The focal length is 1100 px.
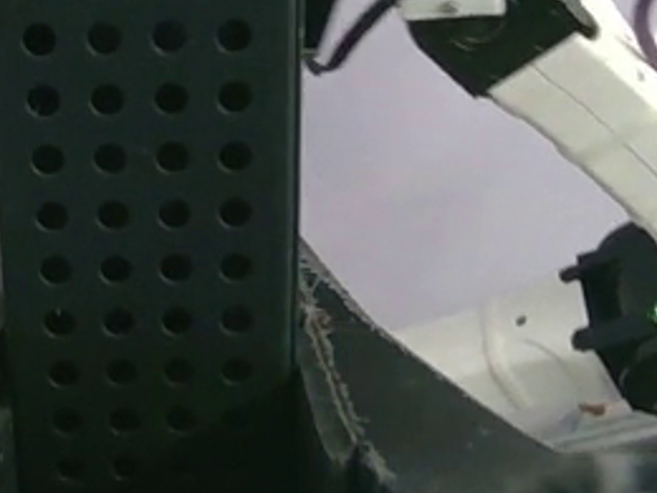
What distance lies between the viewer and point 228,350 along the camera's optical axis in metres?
0.100

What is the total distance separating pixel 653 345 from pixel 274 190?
0.520 m

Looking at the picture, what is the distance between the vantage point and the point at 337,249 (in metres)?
0.999

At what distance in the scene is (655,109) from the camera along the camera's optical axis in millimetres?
487

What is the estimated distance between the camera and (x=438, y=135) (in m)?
0.925

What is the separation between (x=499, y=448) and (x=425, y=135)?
0.860 meters

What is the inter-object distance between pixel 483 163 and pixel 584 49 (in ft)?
1.545

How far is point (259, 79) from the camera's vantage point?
8.5cm

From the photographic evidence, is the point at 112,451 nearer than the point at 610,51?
Yes

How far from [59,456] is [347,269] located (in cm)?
93.4

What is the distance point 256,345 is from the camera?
10.0 cm

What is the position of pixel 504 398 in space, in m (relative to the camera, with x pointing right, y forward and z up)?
(0.095, 0.632, -0.082)

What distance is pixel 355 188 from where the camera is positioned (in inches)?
38.00

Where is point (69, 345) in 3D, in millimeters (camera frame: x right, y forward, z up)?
(-24, 100, -9)

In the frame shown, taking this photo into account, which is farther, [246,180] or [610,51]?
[610,51]

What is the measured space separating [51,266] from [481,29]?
0.372m

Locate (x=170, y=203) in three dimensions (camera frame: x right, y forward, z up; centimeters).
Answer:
(-1.3, 9.0, 0.4)

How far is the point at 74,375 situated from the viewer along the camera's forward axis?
91 millimetres

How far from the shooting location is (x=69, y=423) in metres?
0.081
